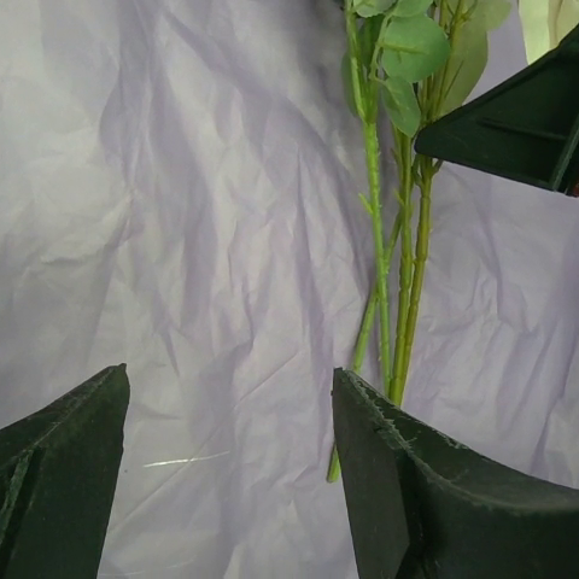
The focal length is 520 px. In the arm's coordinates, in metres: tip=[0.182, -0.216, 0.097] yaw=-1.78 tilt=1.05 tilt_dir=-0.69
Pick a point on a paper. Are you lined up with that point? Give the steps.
Paper: at (52, 181)
Going straight down, the gripper lands at: (113, 358)
Offset right in the image: about -0.028 m
Offset up in the image: about 0.067 m
Image right, in the arm's axes = (cos(yaw), sin(yaw)) = (cos(-1.78), sin(-1.78)) = (-0.208, -0.978)
Image up, in the arm's axes = (-sin(yaw), cos(yaw)) = (0.978, -0.208)
Move = offset right * image right + offset up * image up = -0.028 * (-0.208, -0.978) + 0.067 * (0.978, -0.208) = (0.071, 0.013) m
Target = tip + move = (0.182, -0.216) + (0.071, 0.013) = (0.253, -0.203) m
Length of the move = sqrt(0.071^2 + 0.013^2) = 0.072 m
Lined up (within 0.02 m)? 0.072 >= 0.02, so no
